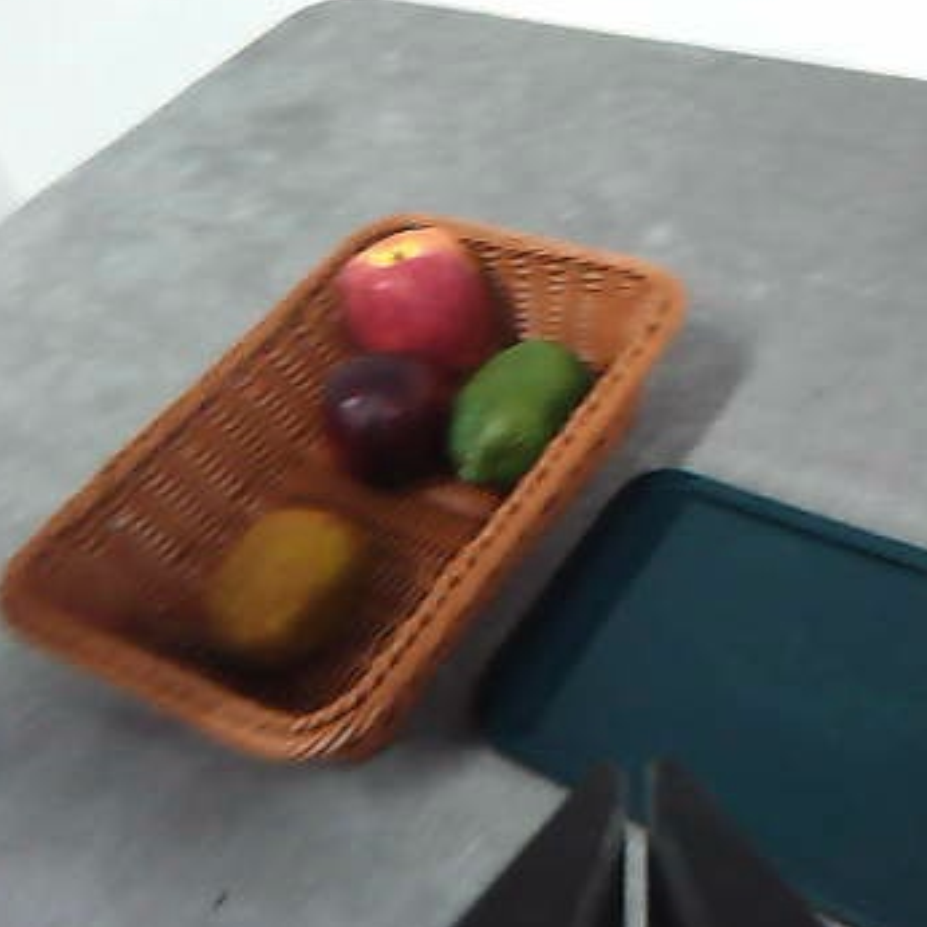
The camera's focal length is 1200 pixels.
Question: Suppose the dark teal flat plate located at (877,730) and a cup placed at the exact middle of the image trade positions. Which way does the cup travel, left or right?
1) right 2) left
Answer: 1)

Question: In the camera's view, which way would the green fruit located at (521,403) need to slide to line up with the orange-brown fruit: left or right?
1) right 2) left
Answer: 2)

Question: Starting at the middle of the photo, does the path to the orange-brown fruit head away from or towards the right border?
1) away from 2) towards
Answer: 1)

